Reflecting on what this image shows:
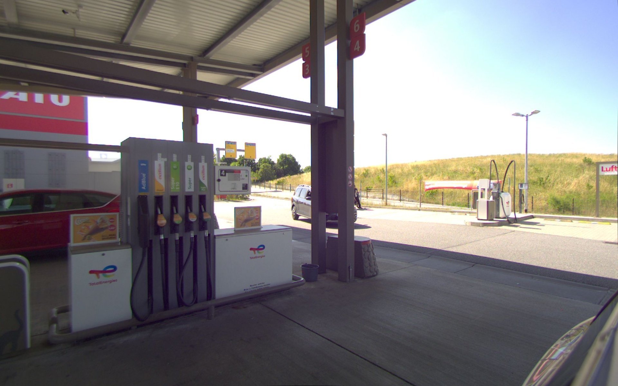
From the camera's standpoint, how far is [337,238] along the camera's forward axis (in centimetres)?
967

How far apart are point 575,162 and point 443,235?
1850 inches

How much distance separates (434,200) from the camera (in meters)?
37.1

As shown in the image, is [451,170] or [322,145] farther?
[451,170]

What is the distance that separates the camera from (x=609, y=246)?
849 cm

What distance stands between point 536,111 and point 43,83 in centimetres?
1922

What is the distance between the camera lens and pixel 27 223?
6.18 meters

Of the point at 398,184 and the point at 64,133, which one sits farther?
the point at 398,184

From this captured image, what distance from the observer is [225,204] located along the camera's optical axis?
2726 centimetres

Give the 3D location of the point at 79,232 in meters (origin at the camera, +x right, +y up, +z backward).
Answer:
(-2.35, -0.43, -3.33)

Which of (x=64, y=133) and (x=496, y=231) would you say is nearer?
(x=496, y=231)

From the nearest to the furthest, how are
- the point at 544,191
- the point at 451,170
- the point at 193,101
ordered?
1. the point at 193,101
2. the point at 544,191
3. the point at 451,170

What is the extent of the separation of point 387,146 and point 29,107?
26.0 meters

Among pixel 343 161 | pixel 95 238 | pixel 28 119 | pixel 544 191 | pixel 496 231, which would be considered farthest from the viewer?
pixel 544 191

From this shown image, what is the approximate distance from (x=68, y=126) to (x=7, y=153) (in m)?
4.07

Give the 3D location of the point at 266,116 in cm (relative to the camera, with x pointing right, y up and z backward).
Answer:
(-62, 112, -513)

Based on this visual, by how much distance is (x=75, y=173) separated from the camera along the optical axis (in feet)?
10.1

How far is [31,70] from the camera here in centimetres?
325

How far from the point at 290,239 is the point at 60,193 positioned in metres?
6.94

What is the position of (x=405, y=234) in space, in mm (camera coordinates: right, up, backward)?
(3239, -1412, -10277)

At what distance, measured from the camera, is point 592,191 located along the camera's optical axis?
3201cm

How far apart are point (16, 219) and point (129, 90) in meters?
4.40

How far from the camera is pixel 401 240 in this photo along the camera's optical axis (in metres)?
9.22
